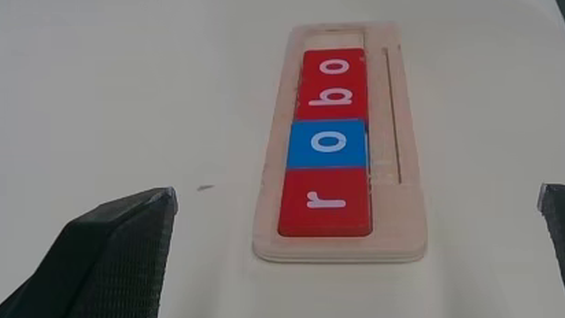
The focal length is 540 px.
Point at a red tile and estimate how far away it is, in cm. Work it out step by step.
Location: (324, 203)
Opposite edges: (281, 202), (369, 202)
Span in pixels = 369 - 281 = 88 px
Real span ~ 3.0 cm
Distance = focal length * real span / span in pixels = 540 * 3.0 / 88 = 18.4 cm
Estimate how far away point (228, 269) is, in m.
0.177
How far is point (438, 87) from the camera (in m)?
0.251
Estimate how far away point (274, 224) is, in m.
0.186
